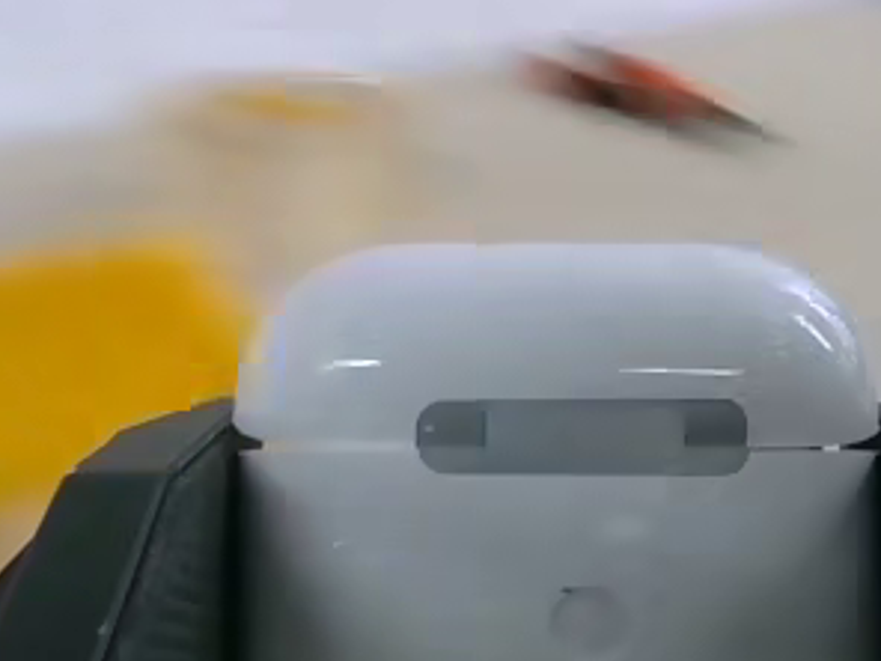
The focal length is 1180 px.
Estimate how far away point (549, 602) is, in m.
0.09
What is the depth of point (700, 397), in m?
0.09
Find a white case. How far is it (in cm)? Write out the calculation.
Position in the image: (561, 543)
Edge pixels: (243, 545), (877, 538)
Apparent size = sqrt((877 - 243)^2 + (545 - 538)^2) = 634 px
Physical size: about 4.9 cm
Depth = focal length * physical size / apparent size = 1180 * 4.9 / 634 = 9.1 cm
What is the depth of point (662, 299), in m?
0.09
